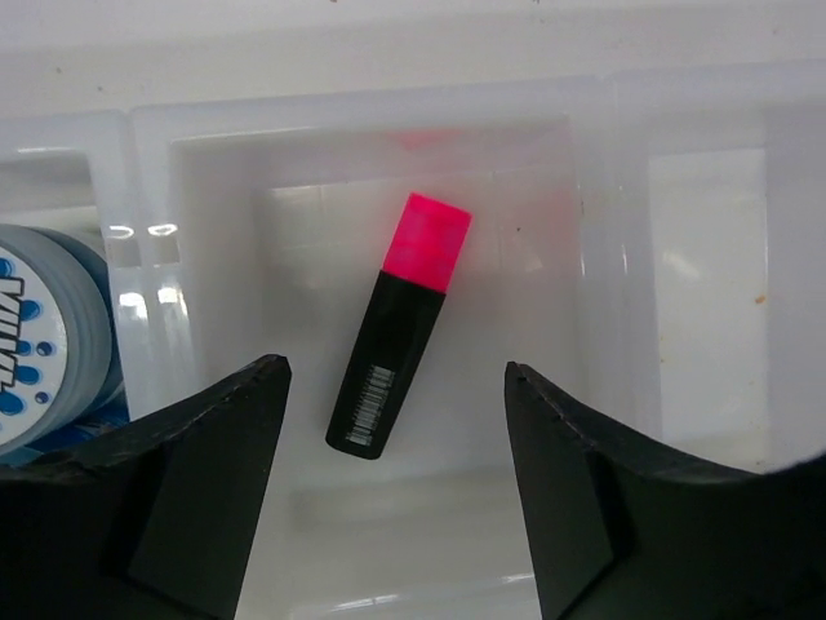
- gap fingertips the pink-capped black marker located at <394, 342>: 1.7 in
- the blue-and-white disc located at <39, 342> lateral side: left
